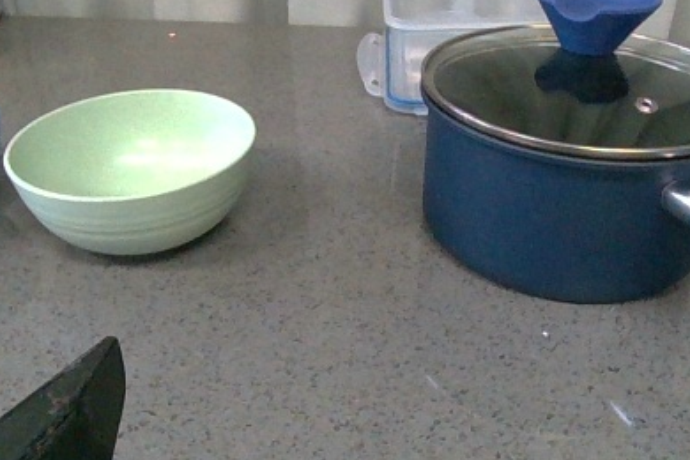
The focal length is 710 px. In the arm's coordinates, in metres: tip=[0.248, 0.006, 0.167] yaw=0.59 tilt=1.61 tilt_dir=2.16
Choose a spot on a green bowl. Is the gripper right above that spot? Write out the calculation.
Green bowl: at (133, 172)
Spot straight below the gripper: below the image
Gap right in the image: about -0.144 m
Gap up in the image: about 0.321 m
Image right, in the arm's axes = (cos(yaw), sin(yaw)) = (cos(0.59), sin(0.59)) = (0.831, 0.556)
Image up, in the arm's axes = (-sin(yaw), cos(yaw)) = (-0.556, 0.831)
Move = gap right * image right + gap up * image up = -0.144 * (0.831, 0.556) + 0.321 * (-0.556, 0.831) = (-0.298, 0.187) m
Goal = tip + move = (0.248, 0.006) + (-0.298, 0.187) = (-0.050, 0.193) m
Length of the move = sqrt((-0.298)^2 + 0.187^2) = 0.352 m
Lined up (within 0.02 m)? 0.352 >= 0.02, so no
